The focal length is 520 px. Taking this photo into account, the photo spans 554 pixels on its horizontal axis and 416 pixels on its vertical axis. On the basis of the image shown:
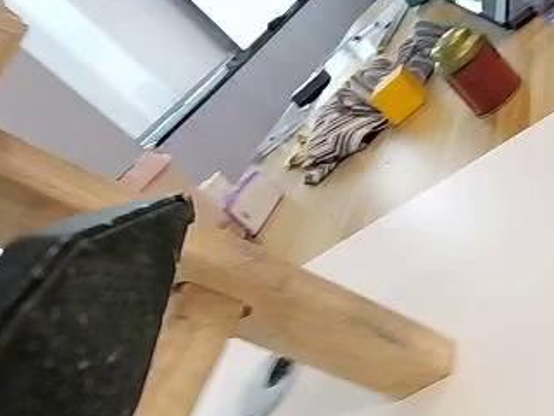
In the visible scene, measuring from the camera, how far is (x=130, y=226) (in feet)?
0.290

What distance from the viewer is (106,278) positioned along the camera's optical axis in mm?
80

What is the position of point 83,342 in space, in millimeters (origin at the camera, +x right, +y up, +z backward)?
(-24, -17, -74)

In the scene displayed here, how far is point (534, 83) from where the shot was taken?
41.0cm

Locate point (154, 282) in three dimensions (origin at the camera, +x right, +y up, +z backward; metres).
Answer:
(-0.020, -0.012, -0.093)

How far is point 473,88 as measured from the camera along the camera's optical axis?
16.56 inches

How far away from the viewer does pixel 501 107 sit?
43.1cm

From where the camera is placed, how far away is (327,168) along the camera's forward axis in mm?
751

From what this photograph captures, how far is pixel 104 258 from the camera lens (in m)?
0.080

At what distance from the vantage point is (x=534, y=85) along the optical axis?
0.410m

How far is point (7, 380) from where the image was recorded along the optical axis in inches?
2.49

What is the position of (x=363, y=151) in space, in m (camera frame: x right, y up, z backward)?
(0.117, 0.078, -0.706)
